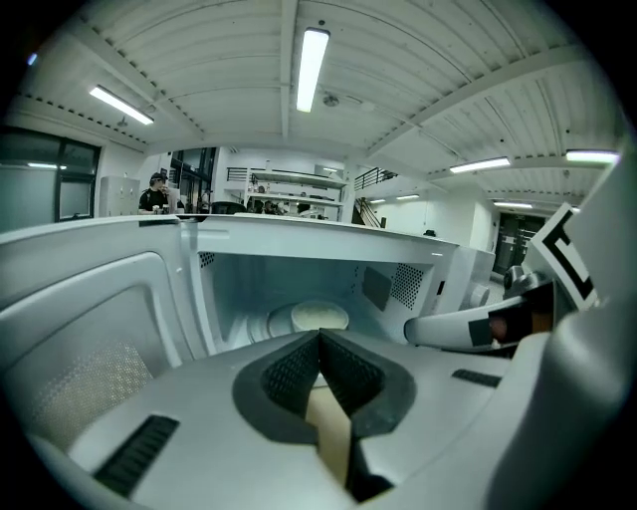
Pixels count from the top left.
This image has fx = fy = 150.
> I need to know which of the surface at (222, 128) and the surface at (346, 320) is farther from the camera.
the surface at (222, 128)
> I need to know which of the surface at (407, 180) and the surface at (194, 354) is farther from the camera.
the surface at (407, 180)
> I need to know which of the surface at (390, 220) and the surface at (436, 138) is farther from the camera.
the surface at (390, 220)
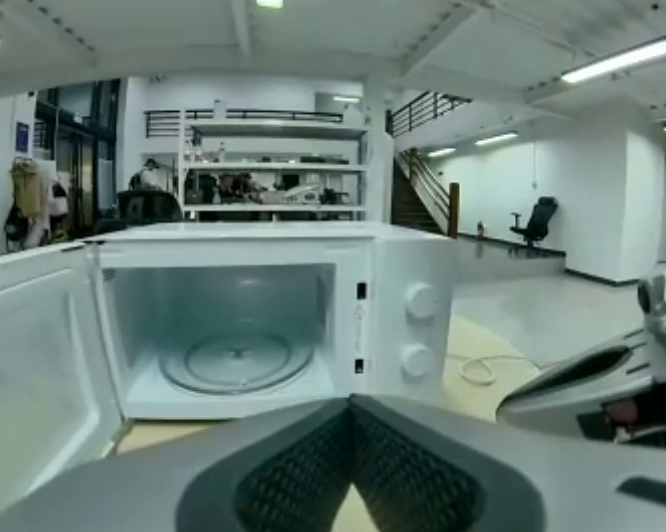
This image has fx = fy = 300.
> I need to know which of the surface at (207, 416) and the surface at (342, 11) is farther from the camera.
the surface at (342, 11)
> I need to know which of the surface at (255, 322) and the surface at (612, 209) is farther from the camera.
the surface at (612, 209)
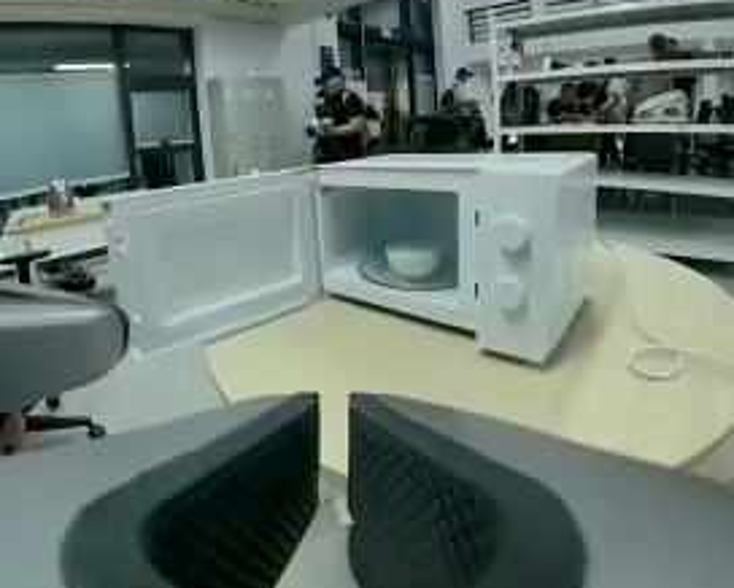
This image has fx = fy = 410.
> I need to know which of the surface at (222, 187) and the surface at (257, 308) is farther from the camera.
the surface at (257, 308)
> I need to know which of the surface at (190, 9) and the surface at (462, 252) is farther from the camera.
the surface at (190, 9)
